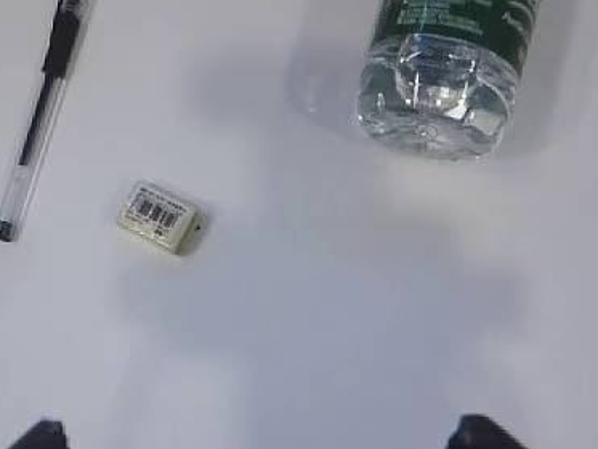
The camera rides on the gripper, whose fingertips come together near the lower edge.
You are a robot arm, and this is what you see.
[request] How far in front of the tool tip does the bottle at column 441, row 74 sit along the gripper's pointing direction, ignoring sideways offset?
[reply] 0.191 m
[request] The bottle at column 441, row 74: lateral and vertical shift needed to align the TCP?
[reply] 0.072 m to the right, 0.021 m up
